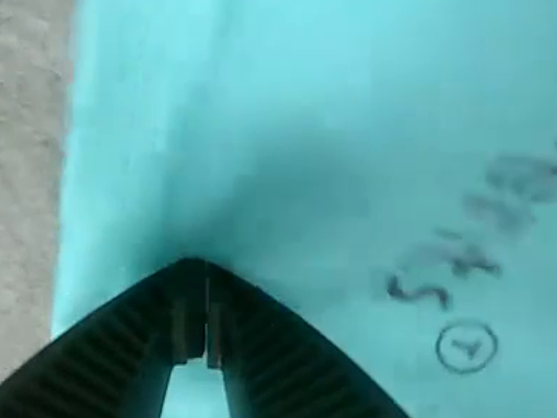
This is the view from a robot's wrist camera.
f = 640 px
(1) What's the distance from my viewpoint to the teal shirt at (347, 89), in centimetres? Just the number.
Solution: 11.1
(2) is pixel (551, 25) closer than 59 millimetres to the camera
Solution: No
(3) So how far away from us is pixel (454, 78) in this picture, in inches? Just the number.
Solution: 4.3
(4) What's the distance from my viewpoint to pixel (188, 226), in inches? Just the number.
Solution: 5.1
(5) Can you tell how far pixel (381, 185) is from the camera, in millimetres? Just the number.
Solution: 122
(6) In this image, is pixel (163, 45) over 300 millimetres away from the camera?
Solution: No
